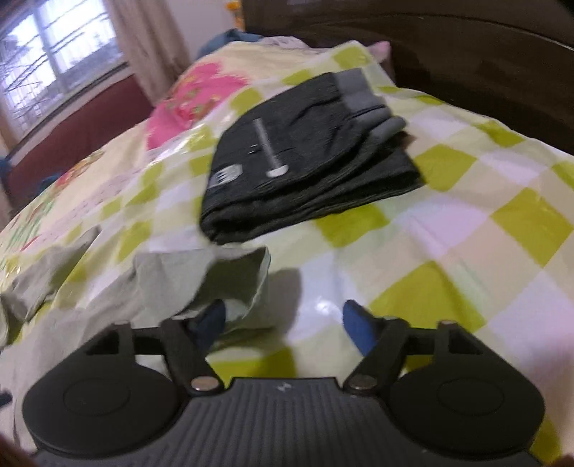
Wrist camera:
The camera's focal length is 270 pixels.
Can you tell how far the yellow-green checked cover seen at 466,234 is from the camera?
15 centimeters.
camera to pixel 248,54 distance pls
55 centimeters.
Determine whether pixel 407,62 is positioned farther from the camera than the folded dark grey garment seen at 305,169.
Yep.
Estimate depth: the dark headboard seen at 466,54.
25 centimeters.
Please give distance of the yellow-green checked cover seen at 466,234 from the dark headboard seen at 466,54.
33 centimeters.
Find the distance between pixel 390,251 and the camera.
17 centimeters.
